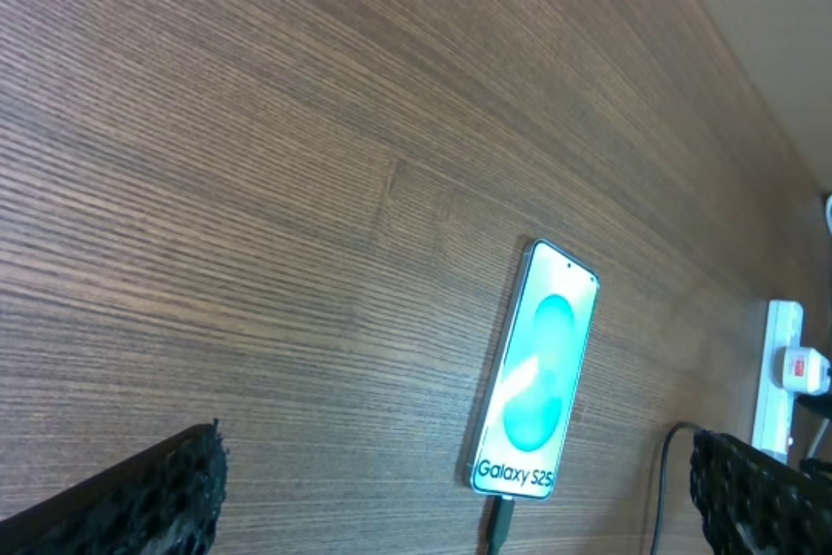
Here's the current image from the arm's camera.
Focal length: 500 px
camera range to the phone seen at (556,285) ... 0.307m
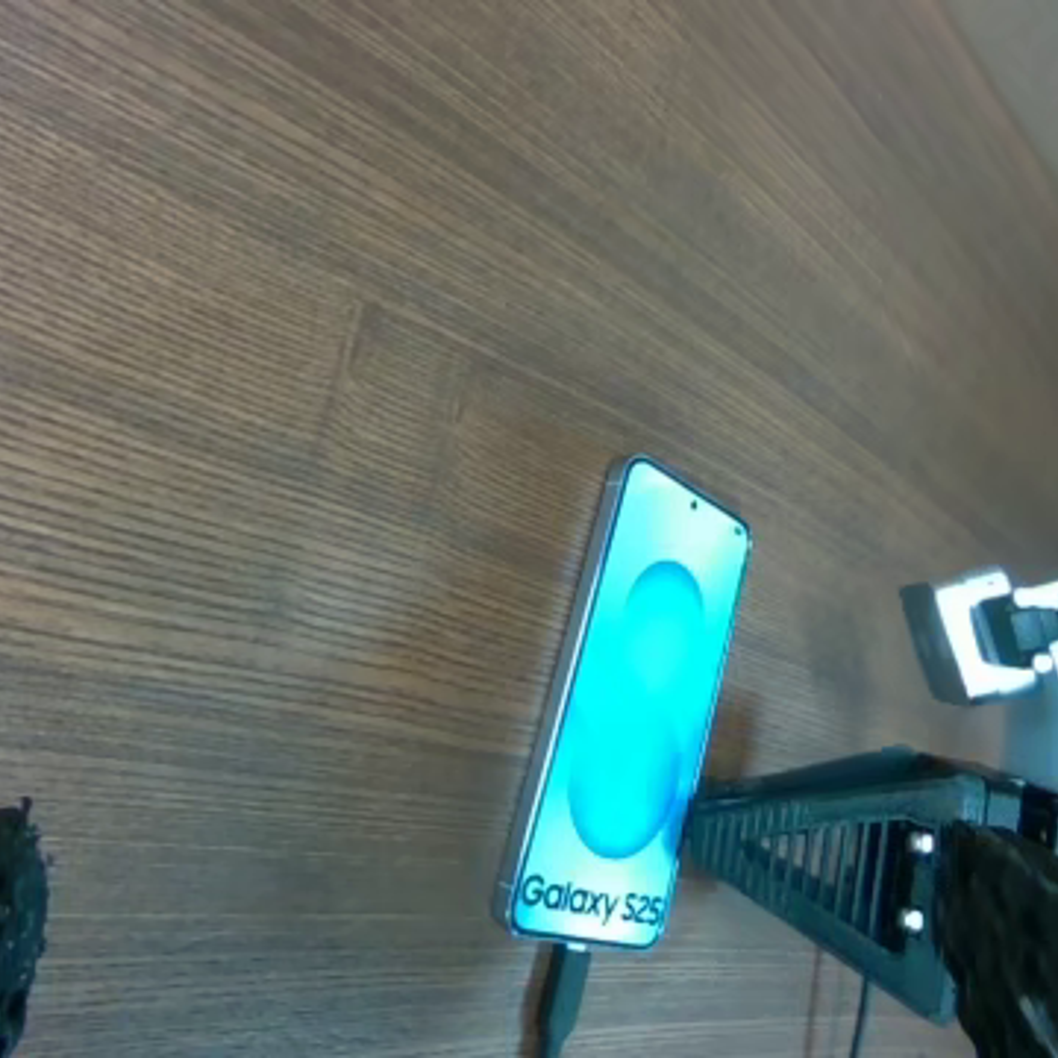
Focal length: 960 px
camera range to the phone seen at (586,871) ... 0.283m
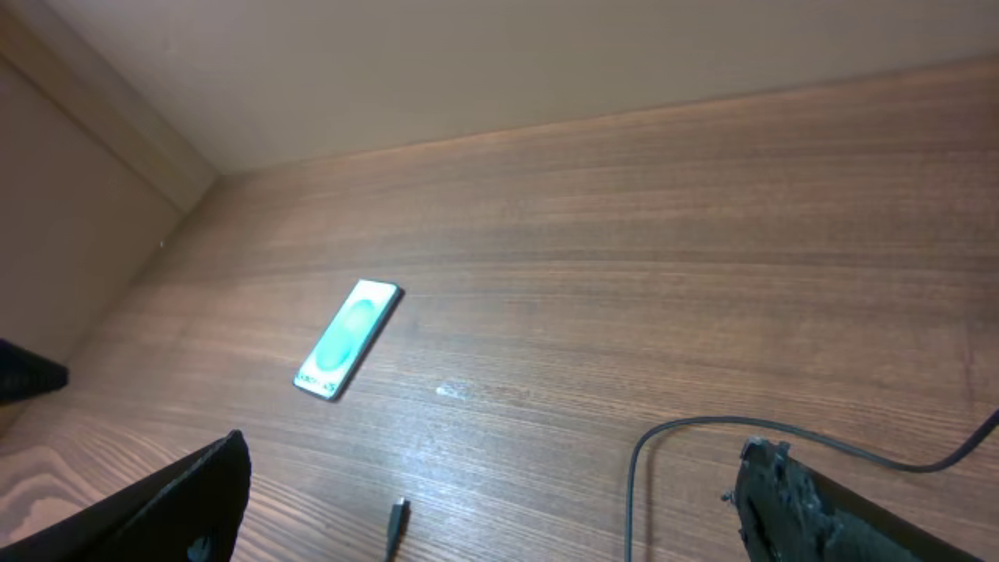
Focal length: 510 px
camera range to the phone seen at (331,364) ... 0.541m
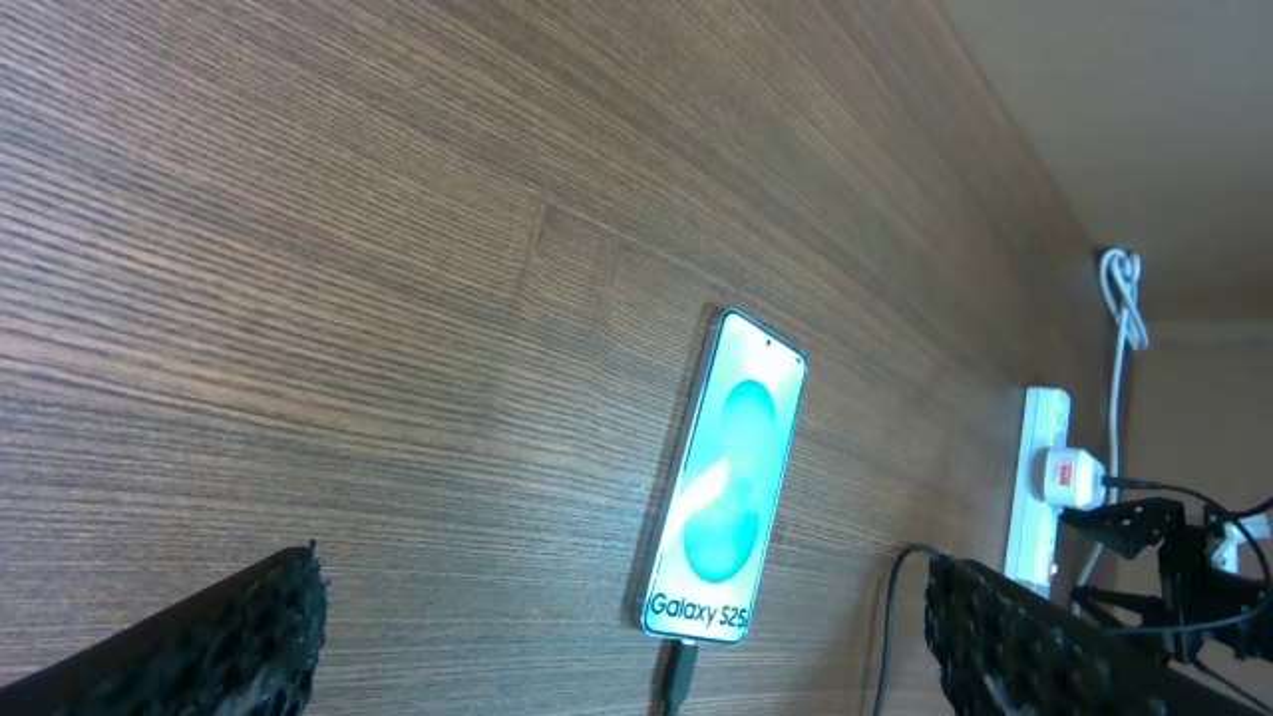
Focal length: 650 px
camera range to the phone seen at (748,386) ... 0.304m
